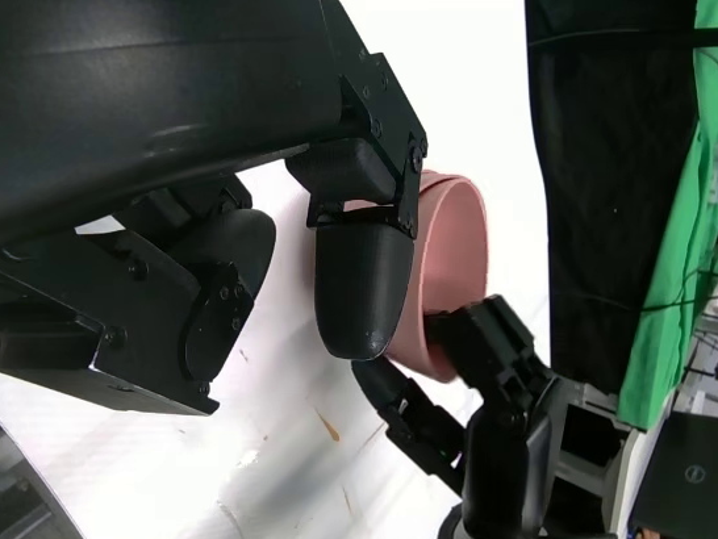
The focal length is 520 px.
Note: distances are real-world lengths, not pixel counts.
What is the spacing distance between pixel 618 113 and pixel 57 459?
85.1cm

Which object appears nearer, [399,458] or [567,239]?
[399,458]

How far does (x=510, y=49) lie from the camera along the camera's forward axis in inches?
19.17

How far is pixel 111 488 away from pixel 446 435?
0.606ft

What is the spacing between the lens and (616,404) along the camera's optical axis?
3.570ft

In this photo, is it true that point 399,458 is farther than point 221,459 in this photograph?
Yes

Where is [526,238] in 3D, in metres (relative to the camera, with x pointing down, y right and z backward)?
(-0.036, 0.196, -0.612)

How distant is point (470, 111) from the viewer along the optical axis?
1.495 ft

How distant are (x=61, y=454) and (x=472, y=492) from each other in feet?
0.674

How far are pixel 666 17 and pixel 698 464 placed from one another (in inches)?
43.49

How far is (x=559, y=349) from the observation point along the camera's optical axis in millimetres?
1103

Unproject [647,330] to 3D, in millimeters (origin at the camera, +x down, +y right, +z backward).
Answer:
(112, 530, -960)

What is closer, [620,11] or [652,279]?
[620,11]

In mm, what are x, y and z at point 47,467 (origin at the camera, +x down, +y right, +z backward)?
(91, -143, -236)

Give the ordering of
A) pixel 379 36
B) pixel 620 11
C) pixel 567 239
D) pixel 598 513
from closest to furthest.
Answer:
pixel 379 36 < pixel 620 11 < pixel 567 239 < pixel 598 513

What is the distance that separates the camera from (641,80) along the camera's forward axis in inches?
30.09

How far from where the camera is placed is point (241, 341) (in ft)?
1.019

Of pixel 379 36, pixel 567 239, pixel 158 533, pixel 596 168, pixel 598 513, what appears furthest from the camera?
pixel 598 513

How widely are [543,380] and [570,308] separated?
0.825 meters

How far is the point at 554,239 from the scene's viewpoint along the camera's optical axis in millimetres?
978

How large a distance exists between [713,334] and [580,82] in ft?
2.635

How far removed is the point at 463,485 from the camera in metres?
0.310

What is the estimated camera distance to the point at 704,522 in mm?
1228
